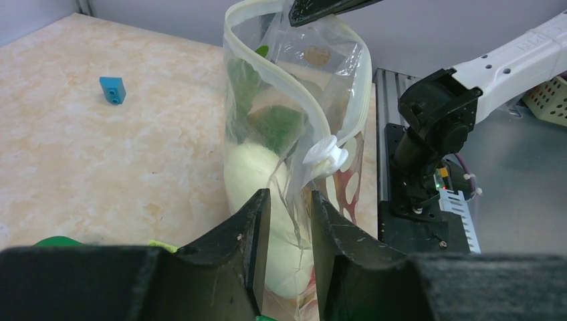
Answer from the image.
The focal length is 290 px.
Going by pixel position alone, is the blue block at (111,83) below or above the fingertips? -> above
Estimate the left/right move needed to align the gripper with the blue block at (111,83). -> 0.279 metres left
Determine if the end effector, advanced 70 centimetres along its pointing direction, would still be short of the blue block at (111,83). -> no
